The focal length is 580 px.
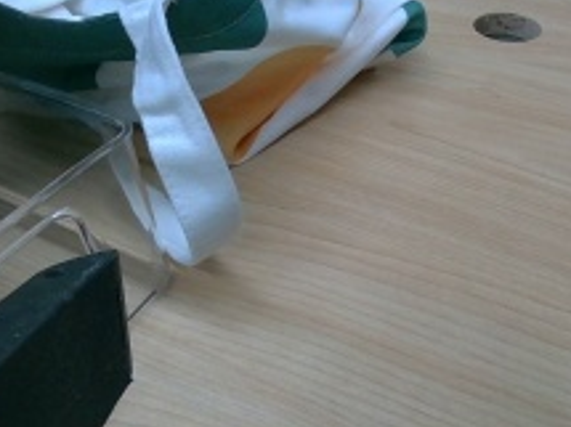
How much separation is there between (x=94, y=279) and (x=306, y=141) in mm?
251

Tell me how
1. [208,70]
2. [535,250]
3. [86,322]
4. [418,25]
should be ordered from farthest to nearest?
[418,25] → [208,70] → [535,250] → [86,322]

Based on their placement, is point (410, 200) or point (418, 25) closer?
point (410, 200)

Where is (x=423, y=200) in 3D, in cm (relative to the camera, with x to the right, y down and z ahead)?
(6.9, -0.7, 28.2)

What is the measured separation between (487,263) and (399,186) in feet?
0.209

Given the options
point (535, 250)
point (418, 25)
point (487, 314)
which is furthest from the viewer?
point (418, 25)

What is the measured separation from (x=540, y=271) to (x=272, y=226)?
0.403ft

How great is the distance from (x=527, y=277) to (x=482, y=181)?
0.216ft

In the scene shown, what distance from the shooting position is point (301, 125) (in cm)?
33.8

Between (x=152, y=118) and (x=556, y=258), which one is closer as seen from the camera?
(x=152, y=118)

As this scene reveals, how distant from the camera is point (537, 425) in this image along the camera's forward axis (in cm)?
19.0

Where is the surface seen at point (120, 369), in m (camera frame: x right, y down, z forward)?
(-0.025, 0.024, 0.089)

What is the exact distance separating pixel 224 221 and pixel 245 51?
9.8 cm

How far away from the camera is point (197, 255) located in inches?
8.64

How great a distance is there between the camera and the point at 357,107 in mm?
349

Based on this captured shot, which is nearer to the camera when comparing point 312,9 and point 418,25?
point 312,9

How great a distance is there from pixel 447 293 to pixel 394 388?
5.2 centimetres

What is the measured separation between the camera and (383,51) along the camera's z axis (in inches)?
13.98

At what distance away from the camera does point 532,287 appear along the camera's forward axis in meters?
0.235

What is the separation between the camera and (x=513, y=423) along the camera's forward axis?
19.1 cm

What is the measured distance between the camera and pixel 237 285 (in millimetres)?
249

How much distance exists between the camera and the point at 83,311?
0.078 m

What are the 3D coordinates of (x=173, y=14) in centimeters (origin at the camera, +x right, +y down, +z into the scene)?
(-4.4, -7.9, 23.8)
